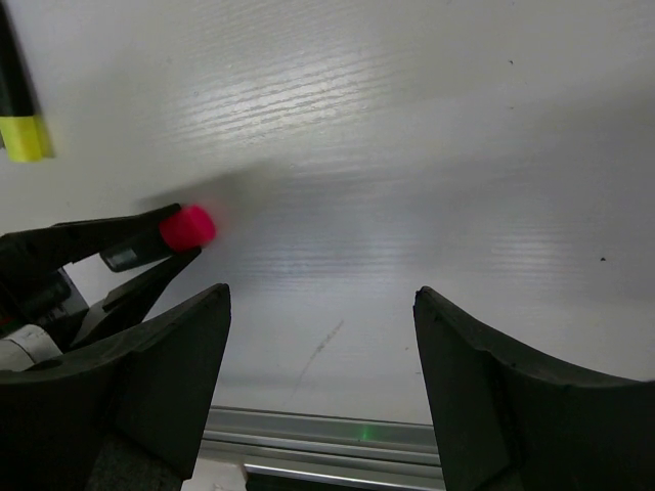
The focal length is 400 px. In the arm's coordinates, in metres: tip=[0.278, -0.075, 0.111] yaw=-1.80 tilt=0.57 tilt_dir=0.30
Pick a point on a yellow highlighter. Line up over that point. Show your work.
Yellow highlighter: pixel (22, 127)
Spot straight below the gripper: (380, 215)
Error right in the picture ≈ -0.256 m
Error up in the picture ≈ 0.044 m
Picture right, in the arm's axes = (cos(yaw), sin(yaw)) = (cos(-1.80), sin(-1.80)) = (-0.227, -0.974)
Picture up, in the arm's axes = (-sin(yaw), cos(yaw)) = (0.974, -0.227)
Move = error right * picture right + error up * picture up = -0.256 * (-0.227, -0.974) + 0.044 * (0.974, -0.227) = (0.101, 0.239) m
New position = tip + move = (0.278, -0.075) + (0.101, 0.239) = (0.379, 0.164) m
Distance to move = sqrt(0.101^2 + 0.239^2) = 0.259 m
Lined up already (within 0.02 m)? 0.259 >= 0.02, so no
